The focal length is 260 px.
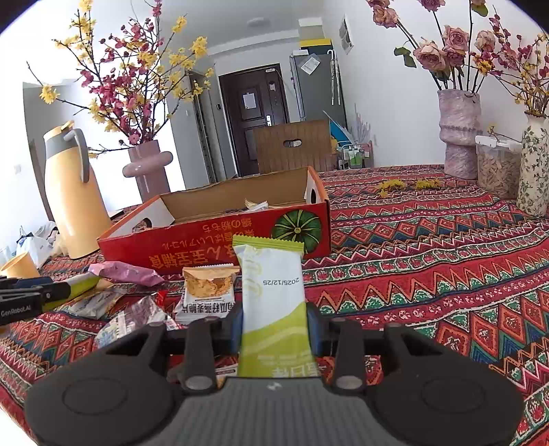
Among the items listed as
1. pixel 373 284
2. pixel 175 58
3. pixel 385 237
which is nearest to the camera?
pixel 373 284

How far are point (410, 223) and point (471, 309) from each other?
0.640 feet

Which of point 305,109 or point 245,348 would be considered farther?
point 305,109

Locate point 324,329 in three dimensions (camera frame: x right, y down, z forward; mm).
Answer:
(20, 34, 100)

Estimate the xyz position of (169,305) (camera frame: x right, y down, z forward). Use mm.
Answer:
(-118, 65, 265)

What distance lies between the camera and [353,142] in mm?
2193

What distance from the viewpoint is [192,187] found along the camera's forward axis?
3.040 metres

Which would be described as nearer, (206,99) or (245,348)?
(245,348)

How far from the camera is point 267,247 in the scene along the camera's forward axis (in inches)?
6.92

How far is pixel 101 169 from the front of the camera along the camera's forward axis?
8.646ft

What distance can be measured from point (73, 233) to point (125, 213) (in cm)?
35.1

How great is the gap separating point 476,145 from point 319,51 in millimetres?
2945

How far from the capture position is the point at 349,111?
2.471 m

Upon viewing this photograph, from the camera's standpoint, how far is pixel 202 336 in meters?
0.081

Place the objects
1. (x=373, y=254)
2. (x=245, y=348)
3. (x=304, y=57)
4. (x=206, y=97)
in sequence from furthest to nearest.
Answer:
(x=206, y=97) → (x=304, y=57) → (x=373, y=254) → (x=245, y=348)

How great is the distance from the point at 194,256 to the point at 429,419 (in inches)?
11.99

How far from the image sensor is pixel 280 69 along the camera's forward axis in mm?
3909

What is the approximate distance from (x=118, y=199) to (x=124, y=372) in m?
3.415

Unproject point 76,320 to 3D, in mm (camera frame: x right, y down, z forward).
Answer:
(-266, 98, 254)

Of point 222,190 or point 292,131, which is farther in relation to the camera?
point 292,131

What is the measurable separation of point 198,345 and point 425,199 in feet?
1.576

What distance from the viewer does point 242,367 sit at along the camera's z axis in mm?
107

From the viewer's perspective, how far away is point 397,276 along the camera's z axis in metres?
0.243
